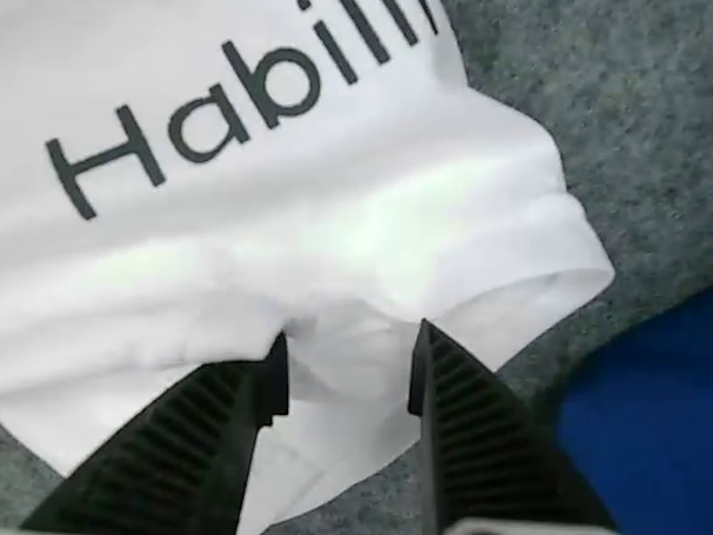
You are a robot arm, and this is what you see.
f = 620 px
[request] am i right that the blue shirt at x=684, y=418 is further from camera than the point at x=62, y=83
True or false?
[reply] True.
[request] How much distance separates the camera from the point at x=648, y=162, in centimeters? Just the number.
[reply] 15.4
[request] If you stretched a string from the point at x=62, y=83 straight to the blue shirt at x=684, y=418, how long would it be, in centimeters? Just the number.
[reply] 15.5
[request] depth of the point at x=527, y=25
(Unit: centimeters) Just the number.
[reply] 14.0
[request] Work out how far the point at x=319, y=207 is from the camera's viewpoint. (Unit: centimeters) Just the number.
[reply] 12.7
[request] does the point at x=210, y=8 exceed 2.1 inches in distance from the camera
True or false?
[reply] True.
